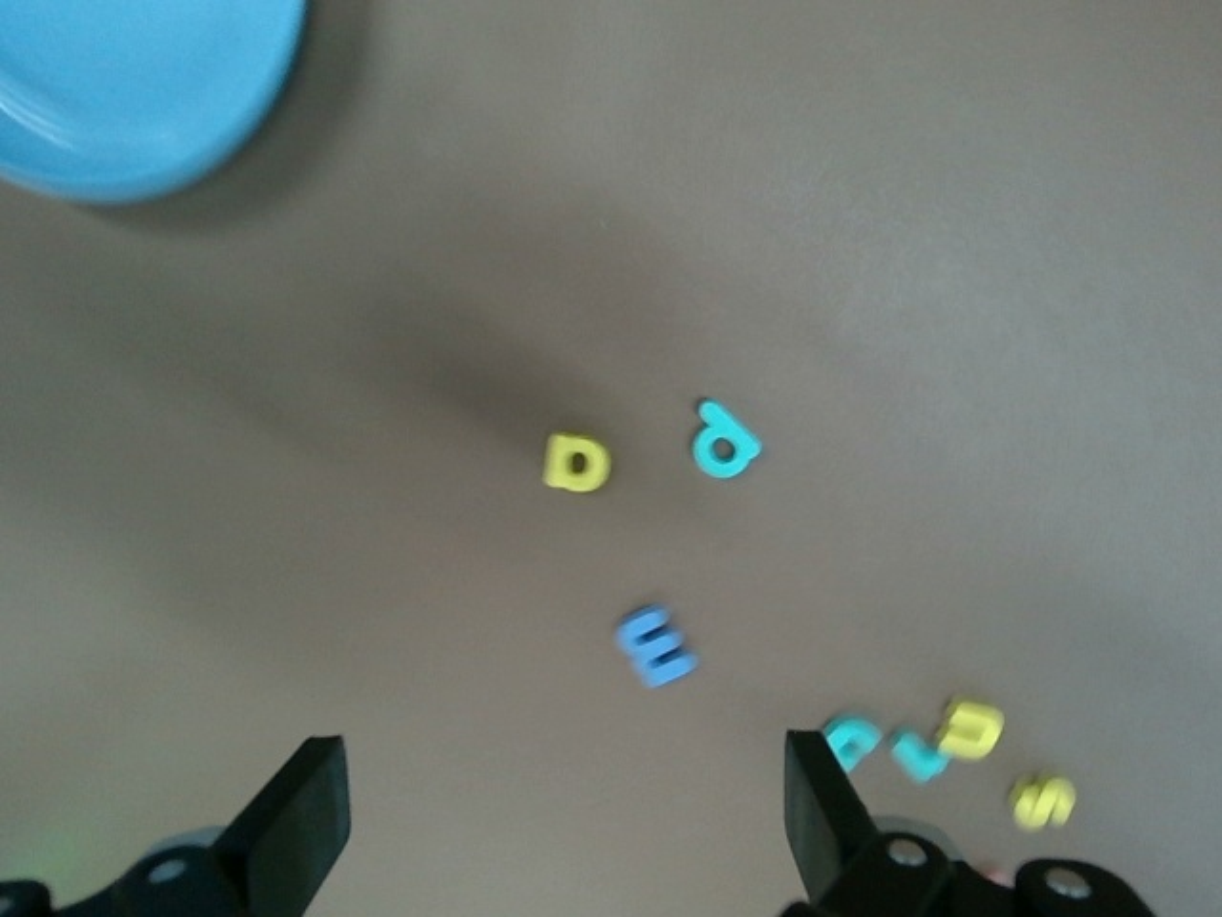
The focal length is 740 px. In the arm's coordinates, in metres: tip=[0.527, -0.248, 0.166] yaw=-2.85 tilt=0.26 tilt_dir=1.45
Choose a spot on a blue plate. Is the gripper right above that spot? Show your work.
Blue plate: at (128, 96)
Spot straight below the gripper: (633, 481)
Error right in the image ~ -0.201 m
Error up in the image ~ 0.163 m
Image right, in the arm's axes = (cos(yaw), sin(yaw)) = (cos(-2.85), sin(-2.85)) = (-0.958, -0.287)
Image up, in the arm's axes = (-sin(yaw), cos(yaw)) = (0.287, -0.958)
Move = error right * image right + error up * image up = -0.201 * (-0.958, -0.287) + 0.163 * (0.287, -0.958) = (0.239, -0.098) m
Target = tip + move = (0.527, -0.248) + (0.239, -0.098) = (0.766, -0.346) m
Length of the move = sqrt(0.239**2 + (-0.098)**2) = 0.258 m
Lined up (within 0.02 m)? 0.258 >= 0.02, so no
